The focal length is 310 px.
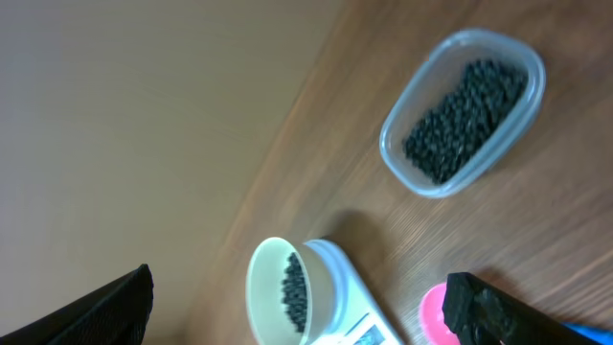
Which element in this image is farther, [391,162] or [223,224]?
[223,224]

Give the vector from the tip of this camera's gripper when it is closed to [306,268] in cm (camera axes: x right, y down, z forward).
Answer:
(0.5, 9.2, 31.3)

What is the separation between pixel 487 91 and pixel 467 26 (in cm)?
10.8

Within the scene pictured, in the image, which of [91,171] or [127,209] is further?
[127,209]

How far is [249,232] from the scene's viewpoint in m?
0.742

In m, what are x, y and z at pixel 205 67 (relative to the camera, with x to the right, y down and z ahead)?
(-0.167, -0.179, 0.530)

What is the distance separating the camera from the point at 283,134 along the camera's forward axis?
0.675 m

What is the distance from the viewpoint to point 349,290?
442mm

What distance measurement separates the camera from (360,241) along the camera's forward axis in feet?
1.533

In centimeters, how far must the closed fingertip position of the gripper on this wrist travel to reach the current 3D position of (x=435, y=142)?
30.1

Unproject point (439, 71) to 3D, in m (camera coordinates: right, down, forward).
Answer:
(0.146, -0.108, 0.332)

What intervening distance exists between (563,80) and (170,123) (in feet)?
1.849

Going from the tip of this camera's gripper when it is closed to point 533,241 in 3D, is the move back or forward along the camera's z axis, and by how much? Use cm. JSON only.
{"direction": "forward", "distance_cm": 20.2}

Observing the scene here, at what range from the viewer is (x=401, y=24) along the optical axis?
0.453m

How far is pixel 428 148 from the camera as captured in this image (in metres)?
0.353

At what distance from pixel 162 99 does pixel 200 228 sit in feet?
1.207

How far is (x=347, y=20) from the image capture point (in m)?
0.550

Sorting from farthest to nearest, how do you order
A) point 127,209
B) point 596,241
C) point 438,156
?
point 127,209
point 438,156
point 596,241

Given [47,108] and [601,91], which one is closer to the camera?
[601,91]

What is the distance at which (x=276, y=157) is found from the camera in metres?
0.685

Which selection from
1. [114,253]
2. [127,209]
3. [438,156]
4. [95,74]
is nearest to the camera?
[438,156]

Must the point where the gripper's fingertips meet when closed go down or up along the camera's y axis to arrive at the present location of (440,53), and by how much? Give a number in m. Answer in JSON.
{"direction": "up", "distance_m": 0.157}

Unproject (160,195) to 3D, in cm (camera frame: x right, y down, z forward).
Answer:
(-30.6, 5.0, 66.4)

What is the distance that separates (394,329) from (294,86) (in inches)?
18.16

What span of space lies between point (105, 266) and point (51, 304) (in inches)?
6.36

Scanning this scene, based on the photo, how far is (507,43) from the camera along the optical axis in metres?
0.266

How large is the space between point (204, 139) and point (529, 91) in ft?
1.748
